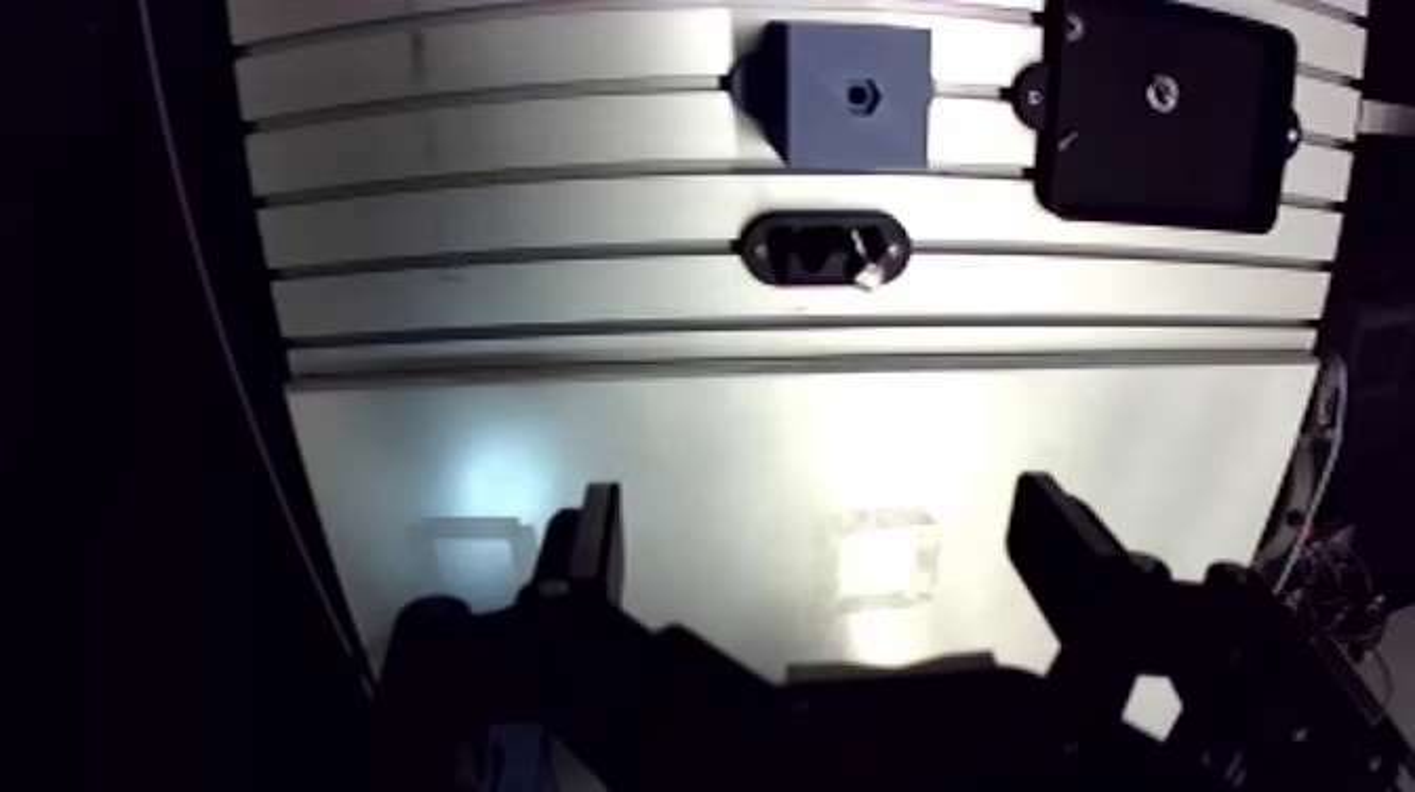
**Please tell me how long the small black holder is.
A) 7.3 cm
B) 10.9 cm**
B

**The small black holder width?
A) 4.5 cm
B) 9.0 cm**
A

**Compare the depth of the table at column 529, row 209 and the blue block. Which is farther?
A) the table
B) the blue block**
A

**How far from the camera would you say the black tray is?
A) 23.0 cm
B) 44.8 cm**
B

